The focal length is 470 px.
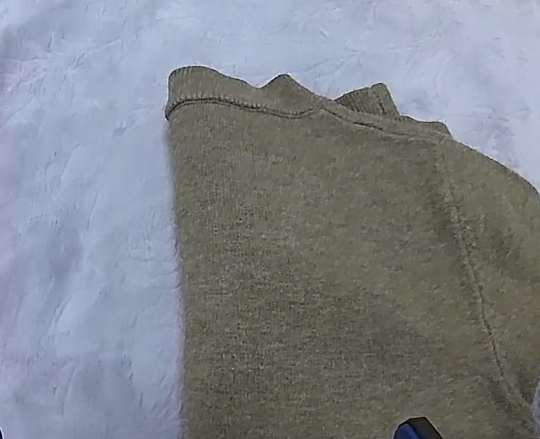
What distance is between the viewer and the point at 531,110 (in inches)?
13.57

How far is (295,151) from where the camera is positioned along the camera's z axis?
0.850 feet

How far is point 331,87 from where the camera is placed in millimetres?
317

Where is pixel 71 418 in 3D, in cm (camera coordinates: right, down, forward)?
(-10.7, 10.7, 22.2)

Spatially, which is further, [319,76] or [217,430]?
[319,76]

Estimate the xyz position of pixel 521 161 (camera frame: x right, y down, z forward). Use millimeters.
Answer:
(193, -49, 323)

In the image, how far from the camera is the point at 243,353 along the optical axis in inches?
8.06

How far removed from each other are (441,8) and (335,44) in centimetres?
11.7

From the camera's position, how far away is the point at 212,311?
0.210 metres

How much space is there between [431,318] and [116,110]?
227 millimetres

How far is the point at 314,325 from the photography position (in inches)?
8.48

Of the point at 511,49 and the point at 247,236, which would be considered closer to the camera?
the point at 247,236

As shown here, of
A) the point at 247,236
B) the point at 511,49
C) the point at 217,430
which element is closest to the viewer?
the point at 217,430

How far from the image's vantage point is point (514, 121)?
0.337 meters

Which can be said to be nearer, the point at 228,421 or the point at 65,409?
the point at 228,421

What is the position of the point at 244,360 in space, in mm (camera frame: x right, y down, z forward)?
(-11, 63, 204)

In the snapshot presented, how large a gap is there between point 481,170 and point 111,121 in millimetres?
235

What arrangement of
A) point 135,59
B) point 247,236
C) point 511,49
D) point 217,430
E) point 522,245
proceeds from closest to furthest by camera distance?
point 217,430, point 247,236, point 522,245, point 135,59, point 511,49

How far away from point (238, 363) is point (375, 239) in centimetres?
9.6

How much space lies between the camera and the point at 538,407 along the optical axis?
10.24 inches

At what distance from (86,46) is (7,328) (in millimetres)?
201

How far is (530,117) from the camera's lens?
0.342m

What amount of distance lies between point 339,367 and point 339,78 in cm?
20.0
